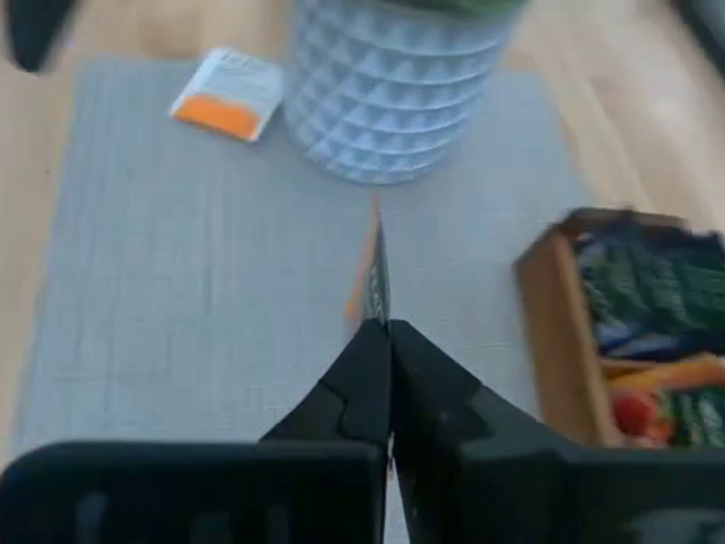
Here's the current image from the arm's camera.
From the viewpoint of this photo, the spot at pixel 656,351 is 24.4 centimeters away.
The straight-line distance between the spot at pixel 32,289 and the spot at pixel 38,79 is 16.4 centimeters.
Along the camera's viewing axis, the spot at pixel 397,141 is 29.3 centimeters out.
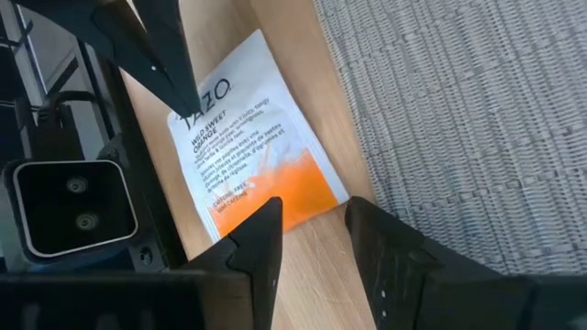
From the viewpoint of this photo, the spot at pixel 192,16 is 13.7 centimeters away.
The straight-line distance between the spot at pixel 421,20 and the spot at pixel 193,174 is 10.8 centimeters.
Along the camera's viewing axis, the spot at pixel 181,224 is 14.3 centimeters out.
